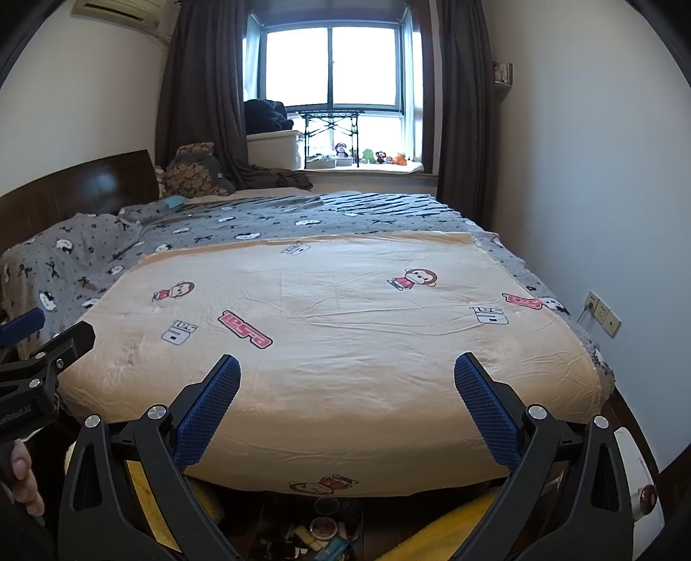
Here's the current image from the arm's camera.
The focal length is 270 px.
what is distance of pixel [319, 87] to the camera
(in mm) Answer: 2061 millimeters
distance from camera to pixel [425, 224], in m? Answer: 0.923 meters
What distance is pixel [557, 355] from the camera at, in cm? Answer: 33.7 centimeters
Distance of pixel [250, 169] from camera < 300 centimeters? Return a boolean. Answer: true
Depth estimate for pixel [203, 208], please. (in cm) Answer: 136.9 centimeters
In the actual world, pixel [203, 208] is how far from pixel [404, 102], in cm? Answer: 203.6 centimeters
